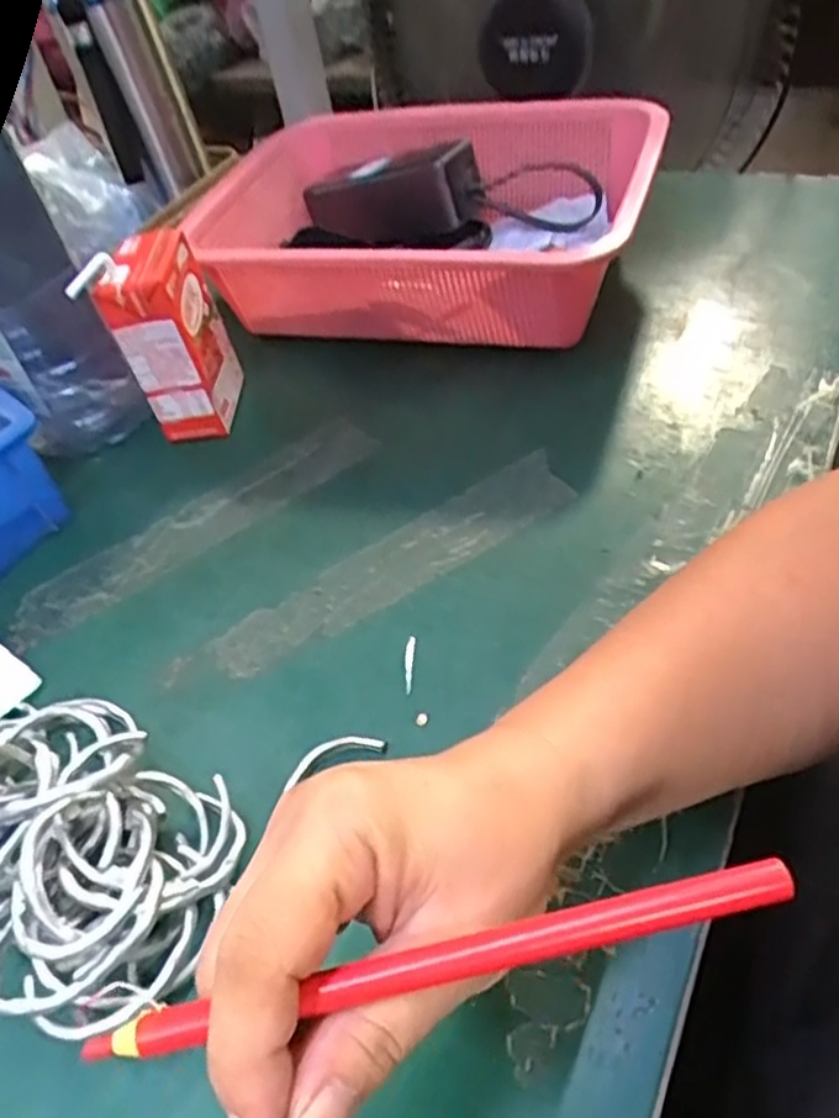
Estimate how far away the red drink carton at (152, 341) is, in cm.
48.9
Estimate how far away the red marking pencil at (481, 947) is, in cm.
18.5
